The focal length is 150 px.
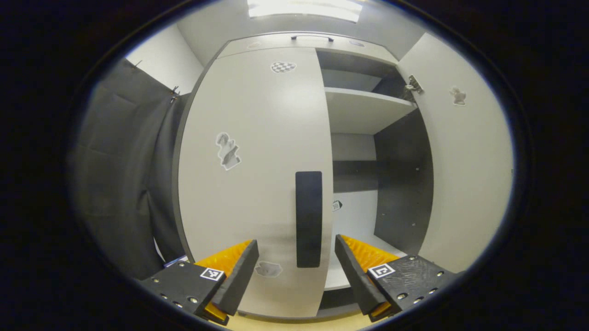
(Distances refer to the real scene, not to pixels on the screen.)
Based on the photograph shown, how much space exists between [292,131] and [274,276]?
27.5 centimetres

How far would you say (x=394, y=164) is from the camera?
414 mm

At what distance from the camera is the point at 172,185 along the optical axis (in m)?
0.209

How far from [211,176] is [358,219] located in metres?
0.550

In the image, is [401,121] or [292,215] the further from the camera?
[401,121]

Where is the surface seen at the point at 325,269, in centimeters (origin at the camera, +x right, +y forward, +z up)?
(5.2, 18.1, -19.0)

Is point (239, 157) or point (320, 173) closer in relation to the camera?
point (320, 173)

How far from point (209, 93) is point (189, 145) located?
5.18 inches

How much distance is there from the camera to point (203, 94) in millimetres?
232

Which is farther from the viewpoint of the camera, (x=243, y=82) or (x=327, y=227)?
(x=243, y=82)

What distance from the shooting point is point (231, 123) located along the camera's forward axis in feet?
0.717

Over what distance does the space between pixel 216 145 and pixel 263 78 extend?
0.168 meters

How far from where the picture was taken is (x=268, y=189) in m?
0.202

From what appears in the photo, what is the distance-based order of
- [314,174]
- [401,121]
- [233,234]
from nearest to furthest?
[314,174] < [233,234] < [401,121]

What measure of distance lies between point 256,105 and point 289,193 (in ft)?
0.560

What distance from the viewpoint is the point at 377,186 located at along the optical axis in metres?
0.534

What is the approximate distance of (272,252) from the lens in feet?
0.622

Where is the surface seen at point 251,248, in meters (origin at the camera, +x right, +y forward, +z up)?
(-0.042, 0.121, -0.092)

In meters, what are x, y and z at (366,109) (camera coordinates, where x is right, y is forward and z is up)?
(0.190, 0.324, 0.172)

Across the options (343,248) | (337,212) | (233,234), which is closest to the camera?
(343,248)

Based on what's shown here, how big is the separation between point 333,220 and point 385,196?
0.228 m

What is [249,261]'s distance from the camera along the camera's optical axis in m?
0.106

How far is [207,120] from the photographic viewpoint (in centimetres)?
22.2
